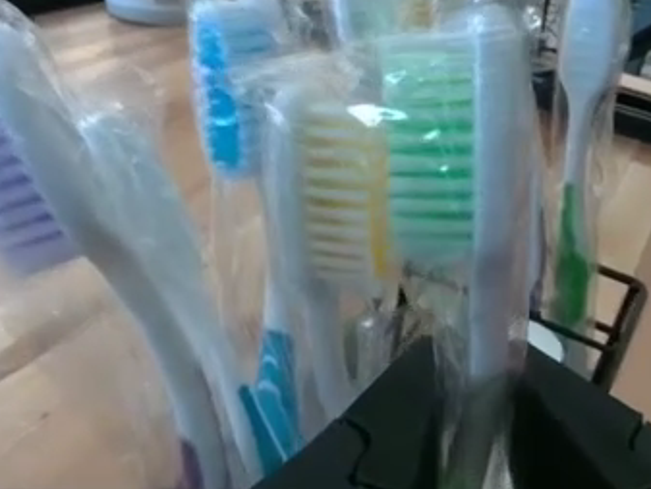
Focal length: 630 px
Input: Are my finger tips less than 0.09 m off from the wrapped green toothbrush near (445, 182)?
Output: yes
